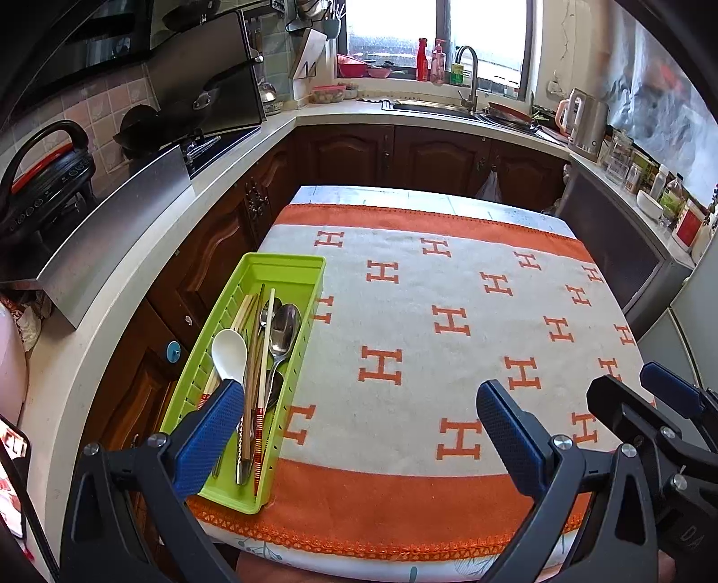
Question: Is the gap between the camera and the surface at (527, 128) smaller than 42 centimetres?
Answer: No.

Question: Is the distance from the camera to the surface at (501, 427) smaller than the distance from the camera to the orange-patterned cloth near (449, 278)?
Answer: Yes.

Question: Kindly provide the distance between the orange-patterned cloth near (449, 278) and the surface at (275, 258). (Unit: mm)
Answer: Approx. 249 millimetres.

